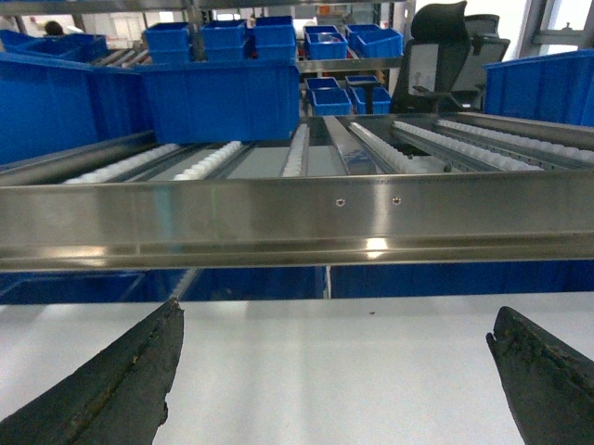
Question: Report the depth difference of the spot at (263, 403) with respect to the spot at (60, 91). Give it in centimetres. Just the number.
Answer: -32.5

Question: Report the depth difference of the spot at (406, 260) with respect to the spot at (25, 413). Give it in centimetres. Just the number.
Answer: 35.0

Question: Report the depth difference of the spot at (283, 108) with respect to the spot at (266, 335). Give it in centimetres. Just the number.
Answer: 41.9

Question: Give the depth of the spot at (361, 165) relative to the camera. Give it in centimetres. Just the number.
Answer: 42.6

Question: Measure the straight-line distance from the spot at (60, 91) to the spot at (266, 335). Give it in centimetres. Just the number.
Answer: 61.1

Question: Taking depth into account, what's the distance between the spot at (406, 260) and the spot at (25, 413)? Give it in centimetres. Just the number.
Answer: 38.5

